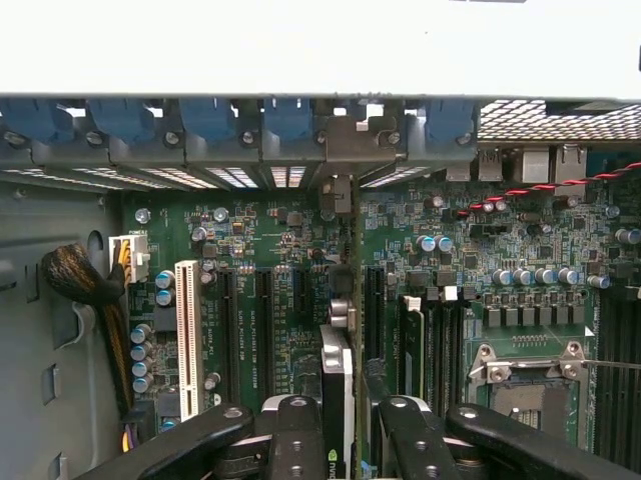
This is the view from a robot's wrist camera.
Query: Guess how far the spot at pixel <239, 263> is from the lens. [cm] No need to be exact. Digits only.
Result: 22
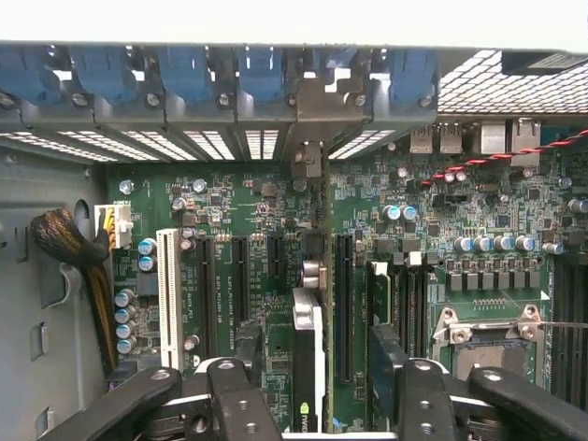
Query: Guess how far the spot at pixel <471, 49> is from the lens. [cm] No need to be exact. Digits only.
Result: 7
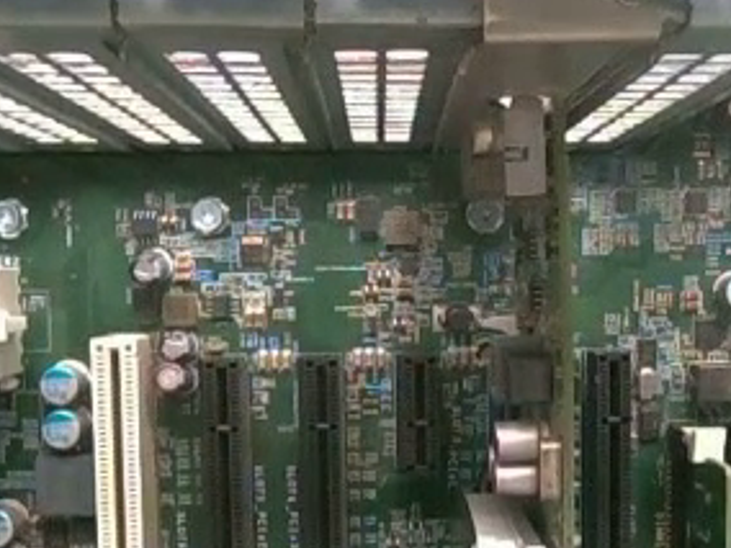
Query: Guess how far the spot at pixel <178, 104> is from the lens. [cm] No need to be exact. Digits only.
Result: 16
